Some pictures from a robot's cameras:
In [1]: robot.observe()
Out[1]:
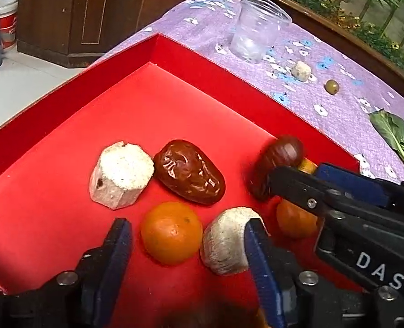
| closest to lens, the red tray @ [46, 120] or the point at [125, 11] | red tray @ [46, 120] |
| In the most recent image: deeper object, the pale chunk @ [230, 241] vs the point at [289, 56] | point at [289, 56] |
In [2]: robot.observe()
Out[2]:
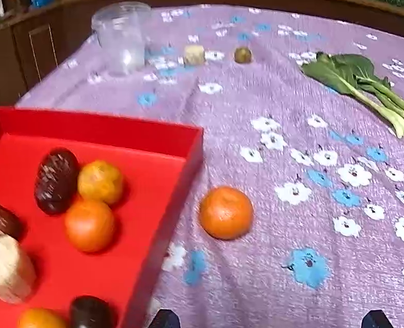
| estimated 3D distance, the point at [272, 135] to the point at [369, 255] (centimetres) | 14.3 |
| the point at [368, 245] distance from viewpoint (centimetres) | 19.2 |
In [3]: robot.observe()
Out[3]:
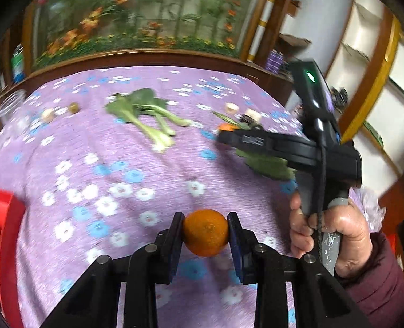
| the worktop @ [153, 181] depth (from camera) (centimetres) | 18.3 |
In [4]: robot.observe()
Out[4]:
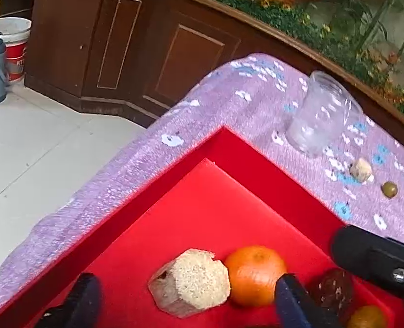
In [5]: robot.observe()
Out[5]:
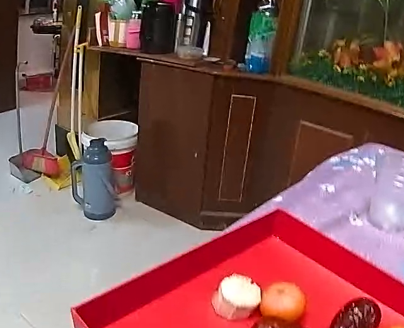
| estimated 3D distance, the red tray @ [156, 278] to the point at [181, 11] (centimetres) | 172.2 |
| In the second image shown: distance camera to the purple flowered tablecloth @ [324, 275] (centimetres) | 17.6 |
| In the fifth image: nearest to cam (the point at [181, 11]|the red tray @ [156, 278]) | red tray @ [156, 278] |
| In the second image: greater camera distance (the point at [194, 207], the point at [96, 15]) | point at [96, 15] |
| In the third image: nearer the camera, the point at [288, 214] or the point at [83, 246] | point at [83, 246] |
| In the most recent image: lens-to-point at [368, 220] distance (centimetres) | 47.4 |
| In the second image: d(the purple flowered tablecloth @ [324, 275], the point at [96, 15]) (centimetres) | 39.7 |
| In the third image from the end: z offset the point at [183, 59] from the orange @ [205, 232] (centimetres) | 94.4 |
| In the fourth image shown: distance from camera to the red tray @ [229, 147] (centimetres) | 22.4 |
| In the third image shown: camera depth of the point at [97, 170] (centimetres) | 17.2 |
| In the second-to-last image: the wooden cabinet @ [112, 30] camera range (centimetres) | 124.3 |
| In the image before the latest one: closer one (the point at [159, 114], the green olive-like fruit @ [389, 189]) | green olive-like fruit @ [389, 189] |
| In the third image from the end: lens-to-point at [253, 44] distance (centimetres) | 116.7 |
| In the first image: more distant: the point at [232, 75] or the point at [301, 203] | point at [232, 75] |
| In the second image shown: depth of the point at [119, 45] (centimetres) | 38.1 |
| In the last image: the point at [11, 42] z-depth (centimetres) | 323.3 |
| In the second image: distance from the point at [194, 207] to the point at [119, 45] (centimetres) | 26.8 |
